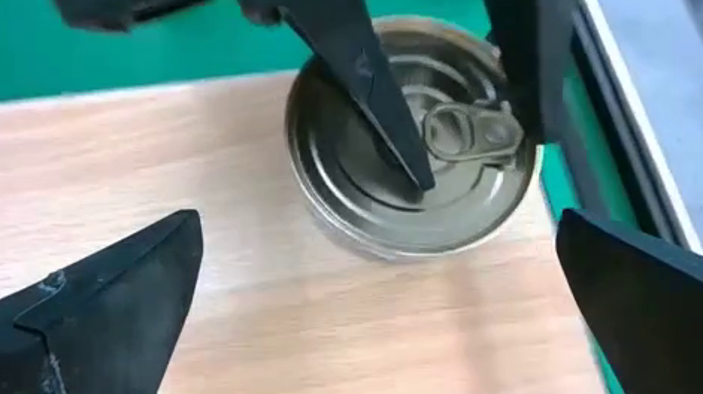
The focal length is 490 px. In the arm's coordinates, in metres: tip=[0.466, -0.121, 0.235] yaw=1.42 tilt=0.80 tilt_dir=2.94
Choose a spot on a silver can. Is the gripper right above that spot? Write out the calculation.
Silver can: pixel (399, 223)
Spot straight below the gripper: (360, 300)
Error right in the image ≈ 0.009 m
Error up in the image ≈ 0.019 m
Image right, in the arm's axes = (cos(yaw), sin(yaw)) = (cos(1.42), sin(1.42)) = (0.150, 0.989)
Image up, in the arm's axes = (-sin(yaw), cos(yaw)) = (-0.989, 0.150)
Move = error right × image right + error up × image up = 0.009 × (0.150, 0.989) + 0.019 × (-0.989, 0.150) = (-0.017, 0.012) m
Target = tip + move = (0.466, -0.121) + (-0.017, 0.012) = (0.449, -0.109) m
Distance to move = √((-0.017)² + 0.012²) = 0.021 m
Lined up (within 0.02 m)? 0.021 ≥ 0.02, so no
